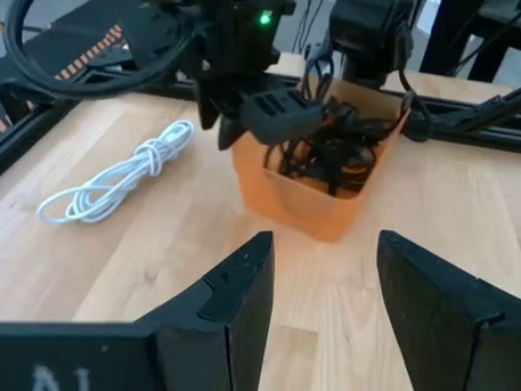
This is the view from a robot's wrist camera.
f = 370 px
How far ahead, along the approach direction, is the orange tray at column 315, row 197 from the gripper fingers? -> 0.191 m ahead.
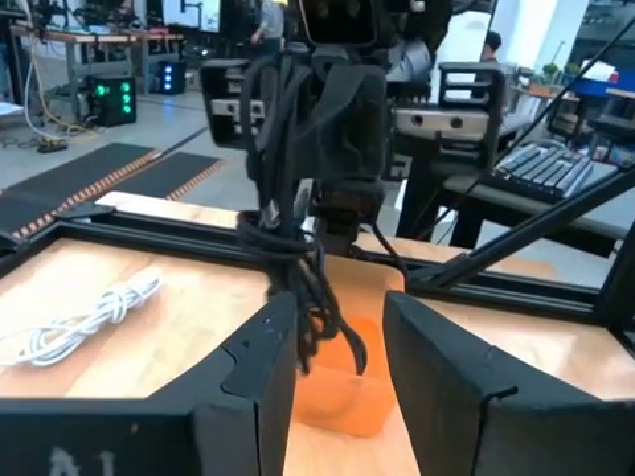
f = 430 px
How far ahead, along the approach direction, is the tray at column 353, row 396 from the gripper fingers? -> 0.163 m ahead.
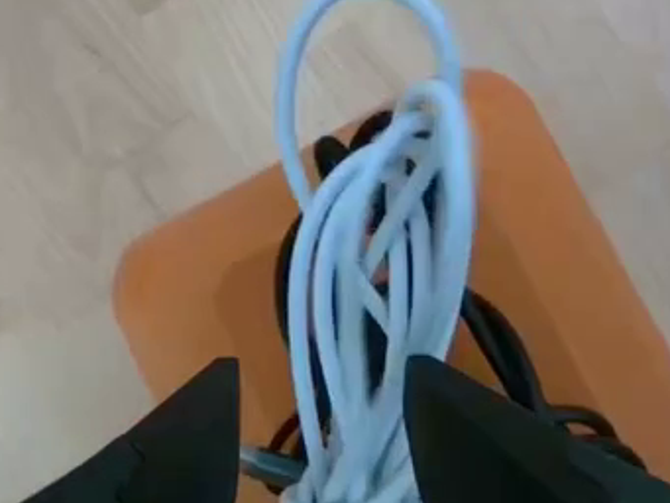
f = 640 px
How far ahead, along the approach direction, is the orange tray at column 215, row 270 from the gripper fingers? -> 0.118 m ahead.
